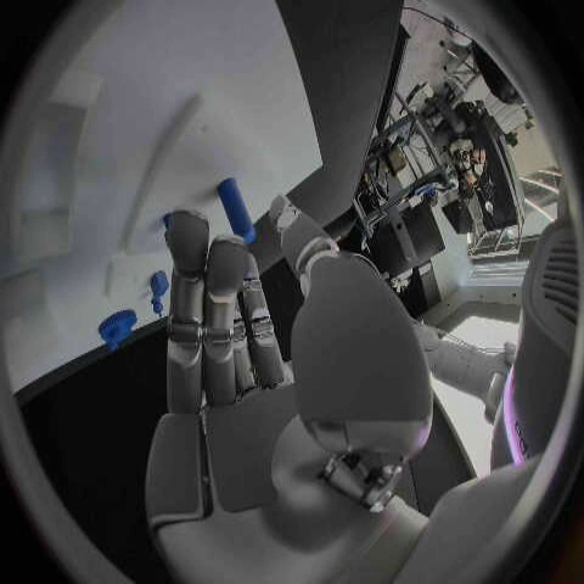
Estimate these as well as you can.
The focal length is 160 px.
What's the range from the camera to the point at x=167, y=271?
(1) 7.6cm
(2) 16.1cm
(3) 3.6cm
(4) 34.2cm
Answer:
(2) 16.1cm
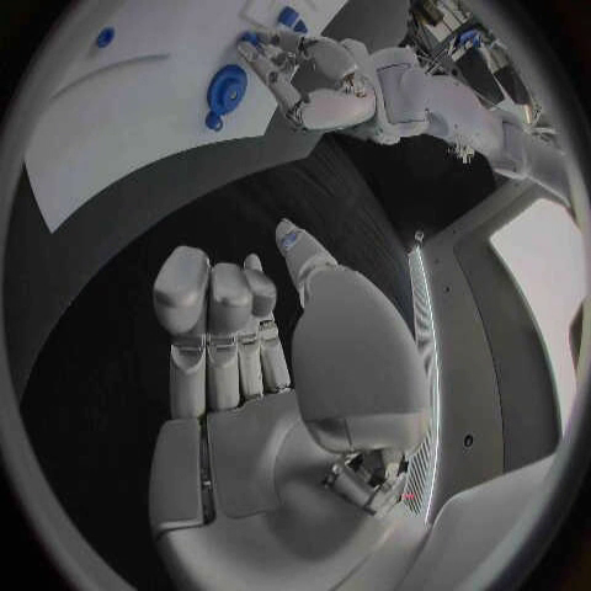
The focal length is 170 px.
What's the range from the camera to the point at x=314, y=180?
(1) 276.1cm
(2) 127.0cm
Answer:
(2) 127.0cm
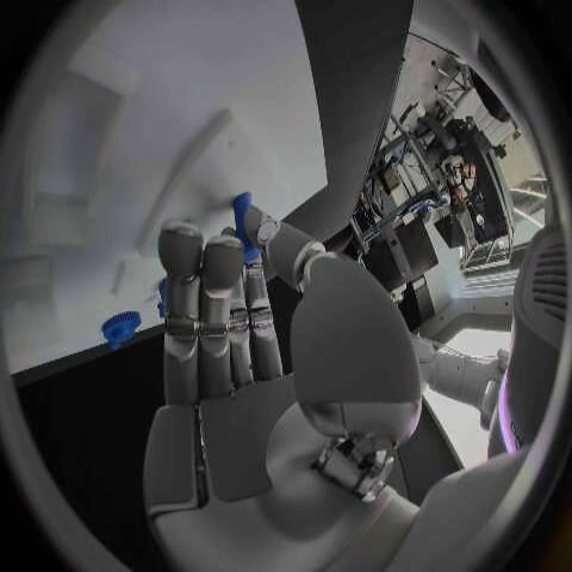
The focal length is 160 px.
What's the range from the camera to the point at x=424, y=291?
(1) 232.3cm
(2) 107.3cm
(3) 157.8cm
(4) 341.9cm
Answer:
(1) 232.3cm
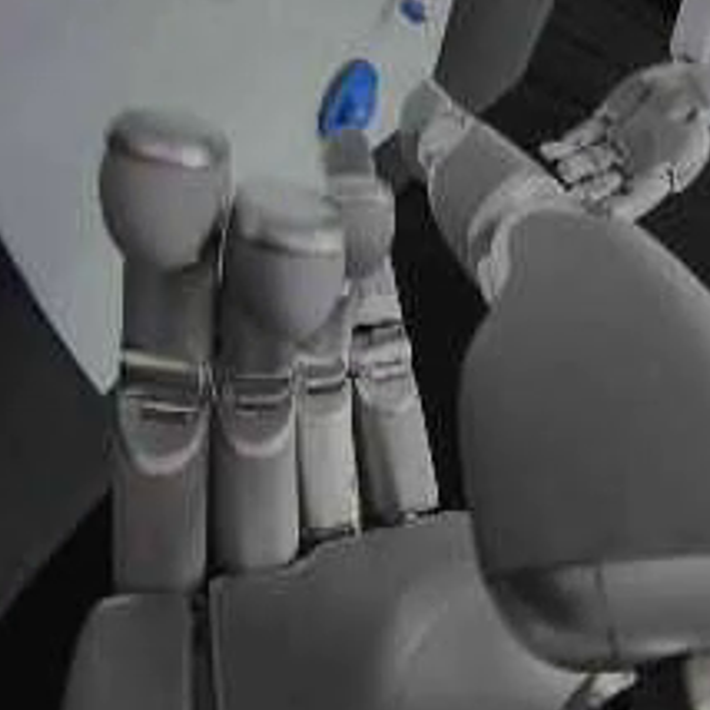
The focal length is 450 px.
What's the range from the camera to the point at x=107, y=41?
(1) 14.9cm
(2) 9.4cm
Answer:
(1) 14.9cm
